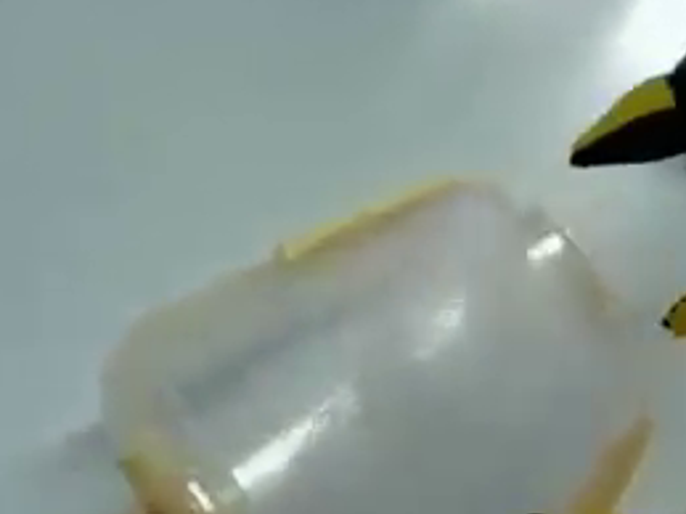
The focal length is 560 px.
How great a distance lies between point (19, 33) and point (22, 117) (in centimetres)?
6.7

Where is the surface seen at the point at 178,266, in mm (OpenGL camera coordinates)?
(-66, -4, -219)

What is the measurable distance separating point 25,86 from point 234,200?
122 millimetres

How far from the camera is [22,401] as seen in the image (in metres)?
0.165

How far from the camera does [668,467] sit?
26.4cm

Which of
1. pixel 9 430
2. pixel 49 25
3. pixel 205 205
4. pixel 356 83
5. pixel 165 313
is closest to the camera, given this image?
pixel 9 430

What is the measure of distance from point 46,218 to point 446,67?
0.953 ft

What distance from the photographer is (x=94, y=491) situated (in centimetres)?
16.1

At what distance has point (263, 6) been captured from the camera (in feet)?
1.116

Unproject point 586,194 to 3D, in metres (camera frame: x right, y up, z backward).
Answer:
(0.172, 0.044, -0.370)

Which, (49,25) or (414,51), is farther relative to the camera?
(414,51)

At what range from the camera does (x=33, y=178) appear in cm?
21.1

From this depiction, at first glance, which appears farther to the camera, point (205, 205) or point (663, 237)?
point (663, 237)

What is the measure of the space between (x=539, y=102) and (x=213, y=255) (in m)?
0.306

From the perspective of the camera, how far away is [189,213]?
0.234 meters

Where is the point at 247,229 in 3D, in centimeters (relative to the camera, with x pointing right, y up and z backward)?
(-4.1, 1.2, -24.2)

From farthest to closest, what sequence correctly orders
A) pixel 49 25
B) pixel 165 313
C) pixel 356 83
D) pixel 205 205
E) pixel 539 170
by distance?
pixel 539 170 > pixel 356 83 > pixel 49 25 > pixel 205 205 > pixel 165 313

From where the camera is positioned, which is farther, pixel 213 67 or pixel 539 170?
pixel 539 170

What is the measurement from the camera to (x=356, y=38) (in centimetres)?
35.8

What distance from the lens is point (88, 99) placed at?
0.244m

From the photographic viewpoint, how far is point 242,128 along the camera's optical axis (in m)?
0.272

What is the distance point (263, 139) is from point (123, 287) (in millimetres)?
109

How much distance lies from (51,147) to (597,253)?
319 millimetres
